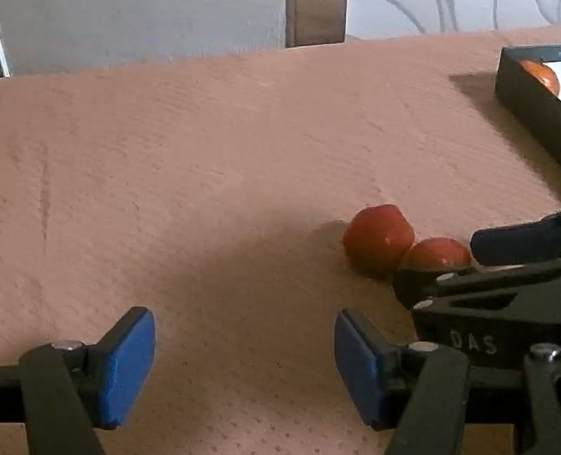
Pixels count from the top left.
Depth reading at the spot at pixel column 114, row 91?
0.420m

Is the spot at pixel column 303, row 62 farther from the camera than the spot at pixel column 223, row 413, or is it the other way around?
The spot at pixel column 303, row 62

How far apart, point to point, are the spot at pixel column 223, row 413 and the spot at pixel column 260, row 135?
0.205m

